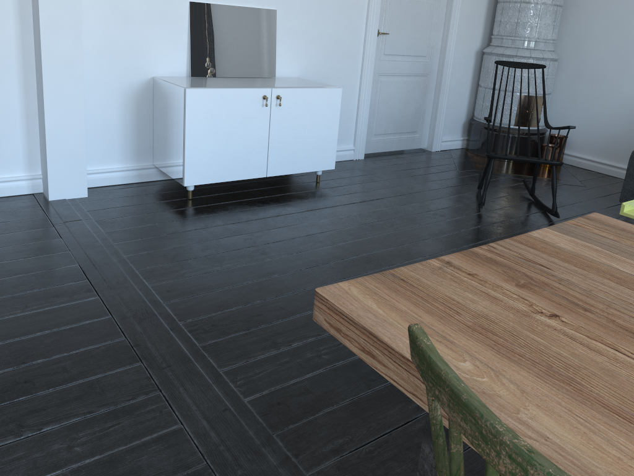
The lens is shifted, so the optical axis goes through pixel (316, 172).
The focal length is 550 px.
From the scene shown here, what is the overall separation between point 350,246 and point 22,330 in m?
1.63

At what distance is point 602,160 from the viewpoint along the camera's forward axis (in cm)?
524

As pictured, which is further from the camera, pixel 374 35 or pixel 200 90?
pixel 374 35

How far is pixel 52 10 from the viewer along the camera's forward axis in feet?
10.0

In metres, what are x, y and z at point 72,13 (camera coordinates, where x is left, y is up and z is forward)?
(1.40, 0.91, 3.11)

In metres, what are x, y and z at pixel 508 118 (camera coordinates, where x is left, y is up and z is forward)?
(-1.86, 0.53, 5.32)

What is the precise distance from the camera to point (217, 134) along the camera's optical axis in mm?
3457

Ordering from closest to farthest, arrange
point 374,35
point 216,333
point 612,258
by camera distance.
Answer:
point 612,258 < point 216,333 < point 374,35

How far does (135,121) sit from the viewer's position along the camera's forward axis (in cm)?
370

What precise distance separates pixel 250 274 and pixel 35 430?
1.18 meters

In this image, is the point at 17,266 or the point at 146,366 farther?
the point at 17,266

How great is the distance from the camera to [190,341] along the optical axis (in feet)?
6.65

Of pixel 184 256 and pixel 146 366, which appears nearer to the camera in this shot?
pixel 146 366

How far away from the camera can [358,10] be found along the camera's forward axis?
4563 millimetres

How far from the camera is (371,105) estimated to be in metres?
5.00

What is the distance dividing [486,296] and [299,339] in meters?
1.21

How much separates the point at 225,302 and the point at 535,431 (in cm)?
179

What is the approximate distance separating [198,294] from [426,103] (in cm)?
366

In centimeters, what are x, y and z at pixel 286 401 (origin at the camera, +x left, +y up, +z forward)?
(10, -74, 176)

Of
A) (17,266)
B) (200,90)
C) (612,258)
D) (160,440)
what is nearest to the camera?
(612,258)

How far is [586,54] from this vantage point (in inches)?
208

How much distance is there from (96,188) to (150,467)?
8.10 ft

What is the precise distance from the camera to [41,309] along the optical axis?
2159 mm
